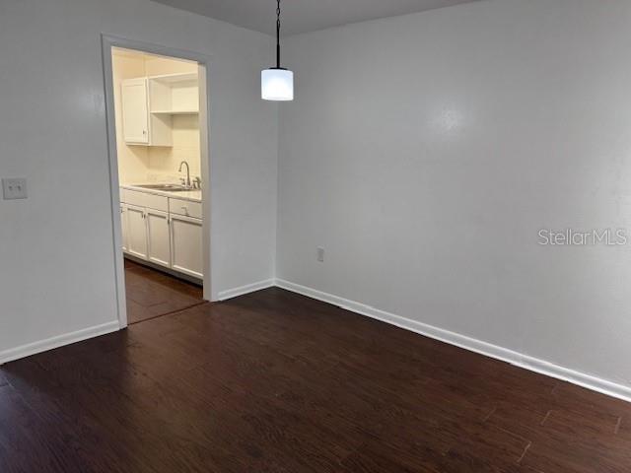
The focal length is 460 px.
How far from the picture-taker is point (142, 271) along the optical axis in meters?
5.11

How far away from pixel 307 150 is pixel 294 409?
242 cm

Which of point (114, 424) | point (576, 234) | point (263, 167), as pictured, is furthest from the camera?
point (263, 167)

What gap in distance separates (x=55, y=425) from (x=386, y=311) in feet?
8.07

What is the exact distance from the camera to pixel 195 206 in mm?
4285

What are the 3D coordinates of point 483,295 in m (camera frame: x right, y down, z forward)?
(1.20, 0.42, 3.24)

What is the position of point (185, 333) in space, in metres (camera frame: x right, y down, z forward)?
(-0.99, 0.74, 3.49)

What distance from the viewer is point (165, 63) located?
5312mm

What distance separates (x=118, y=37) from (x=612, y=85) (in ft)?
10.3

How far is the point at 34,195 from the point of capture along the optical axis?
2.93 metres

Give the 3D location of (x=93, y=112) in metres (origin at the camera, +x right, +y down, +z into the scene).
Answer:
(-1.53, -0.85, 3.13)

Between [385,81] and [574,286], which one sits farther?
[385,81]

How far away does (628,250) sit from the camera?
8.64 feet

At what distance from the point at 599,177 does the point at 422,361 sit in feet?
5.21

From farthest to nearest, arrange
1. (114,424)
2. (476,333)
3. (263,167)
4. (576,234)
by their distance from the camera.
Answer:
1. (263,167)
2. (476,333)
3. (576,234)
4. (114,424)

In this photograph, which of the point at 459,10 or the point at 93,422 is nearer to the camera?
the point at 93,422

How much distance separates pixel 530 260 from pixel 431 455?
4.86 ft

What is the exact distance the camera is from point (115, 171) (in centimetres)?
331

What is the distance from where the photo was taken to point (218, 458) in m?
2.12

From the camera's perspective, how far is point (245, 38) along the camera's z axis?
13.1 ft

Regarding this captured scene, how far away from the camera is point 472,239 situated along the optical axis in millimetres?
3246

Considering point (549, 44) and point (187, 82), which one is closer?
point (549, 44)

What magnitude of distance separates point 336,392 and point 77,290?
1.96 m
